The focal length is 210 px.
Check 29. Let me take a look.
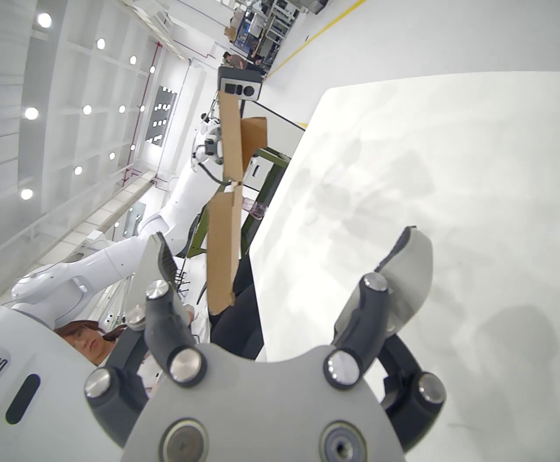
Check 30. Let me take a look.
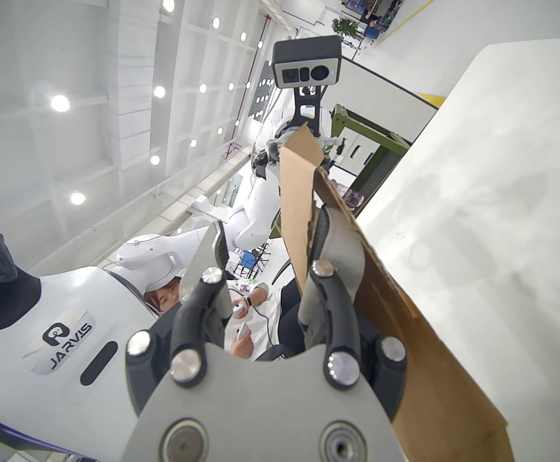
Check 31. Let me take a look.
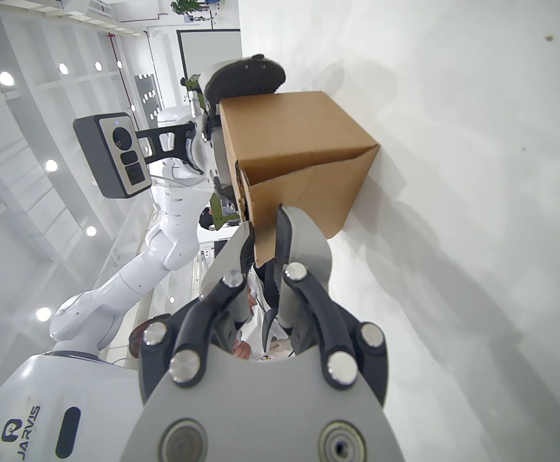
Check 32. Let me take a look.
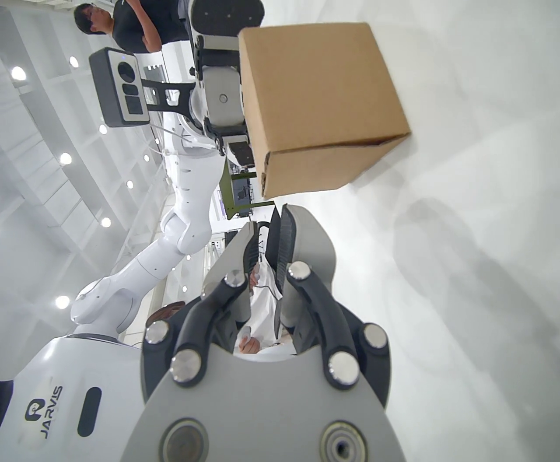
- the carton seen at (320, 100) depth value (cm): 11.0
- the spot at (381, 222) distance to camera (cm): 15.2
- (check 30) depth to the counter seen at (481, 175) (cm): 26.6
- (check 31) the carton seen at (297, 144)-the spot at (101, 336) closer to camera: carton seen at (297, 144)
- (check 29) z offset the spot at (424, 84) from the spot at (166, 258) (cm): 18.8
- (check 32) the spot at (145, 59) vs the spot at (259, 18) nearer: spot at (259, 18)
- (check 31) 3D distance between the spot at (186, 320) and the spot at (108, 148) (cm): 17.1
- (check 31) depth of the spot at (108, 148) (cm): 16.4
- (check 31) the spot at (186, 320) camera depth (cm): 6.7
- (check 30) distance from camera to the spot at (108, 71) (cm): 327.7
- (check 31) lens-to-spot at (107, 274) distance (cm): 429.8
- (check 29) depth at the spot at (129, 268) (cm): 51.3
